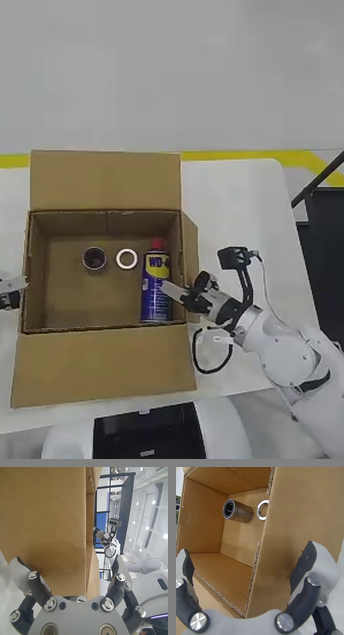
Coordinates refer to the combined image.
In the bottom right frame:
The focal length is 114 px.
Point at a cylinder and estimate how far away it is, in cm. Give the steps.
Pixel: (237, 511)
Opposite edges: (223, 507), (253, 517)
Size in pixels = √((253 − 223)² + (517 − 507)²) = 32 px
Real size ≈ 8.4 cm
Distance from the camera = focal length × real size / size in pixels = 114 × 8.4 / 32 = 29.9 cm
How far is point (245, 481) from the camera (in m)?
0.280
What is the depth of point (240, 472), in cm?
23.9
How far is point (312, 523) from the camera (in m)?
0.130
